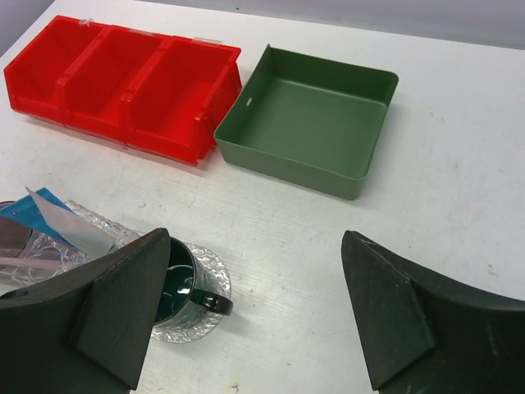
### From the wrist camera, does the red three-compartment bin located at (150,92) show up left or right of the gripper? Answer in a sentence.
Horizontally, the red three-compartment bin located at (150,92) is offset from the gripper to the left.

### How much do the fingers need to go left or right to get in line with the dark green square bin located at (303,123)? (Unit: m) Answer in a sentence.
The left/right displacement of the dark green square bin located at (303,123) relative to the tool tip is 0.068 m to the right.

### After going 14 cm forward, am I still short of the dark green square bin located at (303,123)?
yes

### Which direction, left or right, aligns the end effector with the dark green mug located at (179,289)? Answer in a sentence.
To center on the dark green mug located at (179,289), the arm must translate left.

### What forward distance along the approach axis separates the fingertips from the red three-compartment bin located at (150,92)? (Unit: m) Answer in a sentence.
The remaining forward travel before the fingers are even with the red three-compartment bin located at (150,92) is 0.341 m.

